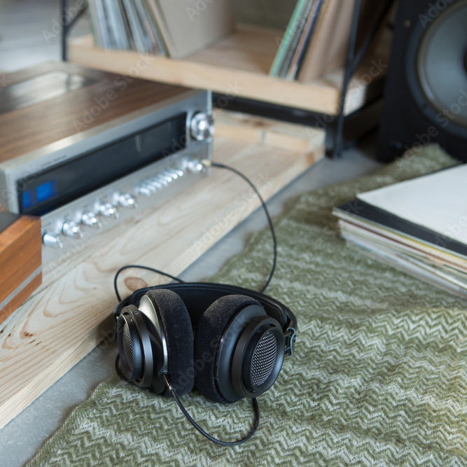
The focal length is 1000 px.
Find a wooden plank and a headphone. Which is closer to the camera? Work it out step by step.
Wooden plank: at (239, 71), depth ≈ 175.8 cm
Headphone: at (213, 348), depth ≈ 97.5 cm
Comparison: 97.5 < 175.8
Closer: headphone
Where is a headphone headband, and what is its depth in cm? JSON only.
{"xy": [214, 292], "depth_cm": 108.7}
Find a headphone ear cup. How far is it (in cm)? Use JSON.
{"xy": [176, 339], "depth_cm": 97.4}
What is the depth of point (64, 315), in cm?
114.9
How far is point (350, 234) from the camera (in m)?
1.358
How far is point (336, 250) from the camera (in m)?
1.365
